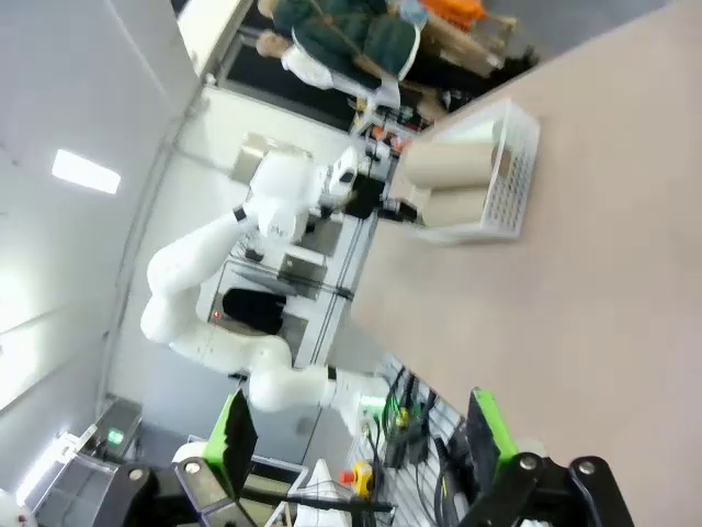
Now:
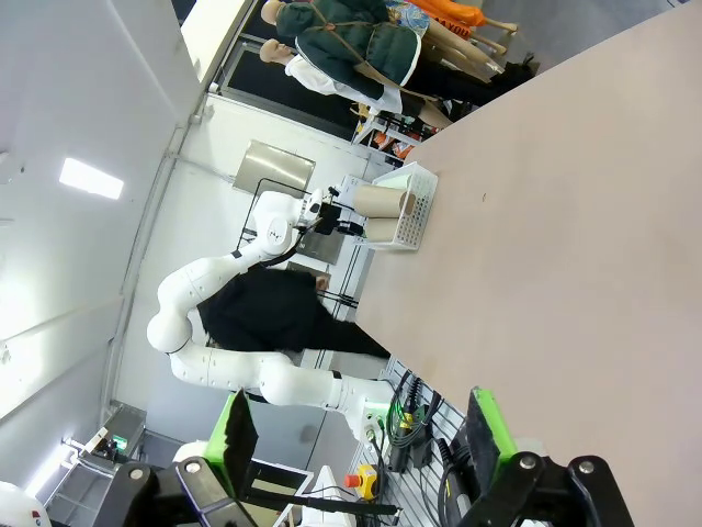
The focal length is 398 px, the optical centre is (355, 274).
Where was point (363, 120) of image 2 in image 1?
[361, 113]
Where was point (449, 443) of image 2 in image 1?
[446, 440]
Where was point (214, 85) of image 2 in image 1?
[211, 78]
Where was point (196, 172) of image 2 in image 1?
[192, 165]
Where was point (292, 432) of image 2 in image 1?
[288, 423]
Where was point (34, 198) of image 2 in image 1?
[29, 191]
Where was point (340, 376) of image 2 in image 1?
[335, 372]
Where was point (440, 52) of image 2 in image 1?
[439, 46]
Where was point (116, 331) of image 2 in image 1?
[112, 324]
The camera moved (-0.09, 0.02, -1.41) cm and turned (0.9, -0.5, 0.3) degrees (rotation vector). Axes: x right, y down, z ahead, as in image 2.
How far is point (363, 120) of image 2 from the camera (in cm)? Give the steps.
Match in image 1: (361, 113)
Lens distortion: too large to triangulate
Depth by eye: about 339.6 cm
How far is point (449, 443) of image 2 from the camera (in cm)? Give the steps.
Match in image 1: (446, 440)
Lens distortion: too large to triangulate
Depth by eye: about 78.4 cm
